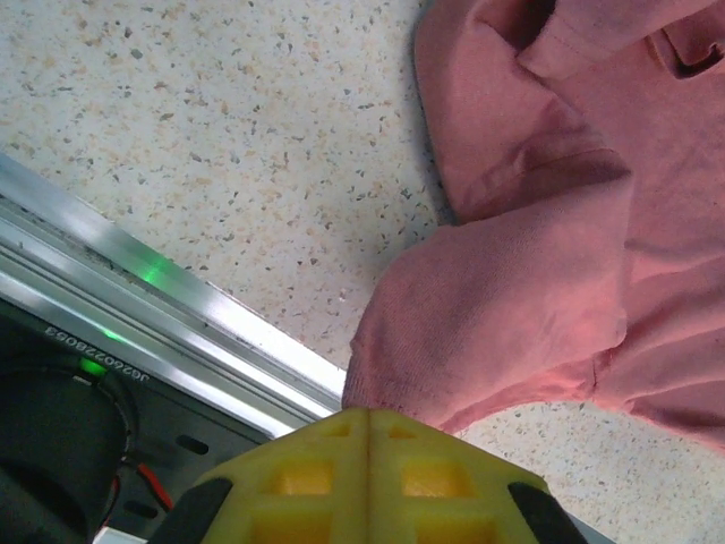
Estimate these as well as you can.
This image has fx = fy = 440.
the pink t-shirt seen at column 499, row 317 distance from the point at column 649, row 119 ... 16.5 cm
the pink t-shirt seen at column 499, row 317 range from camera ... 14.6 cm
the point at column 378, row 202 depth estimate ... 20.4 cm
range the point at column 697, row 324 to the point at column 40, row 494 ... 32.5 cm
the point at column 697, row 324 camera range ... 26.6 cm
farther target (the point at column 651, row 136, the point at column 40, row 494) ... the point at column 651, row 136
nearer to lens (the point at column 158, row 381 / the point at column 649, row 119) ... the point at column 158, row 381
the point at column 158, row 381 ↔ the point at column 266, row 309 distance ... 5.8 cm
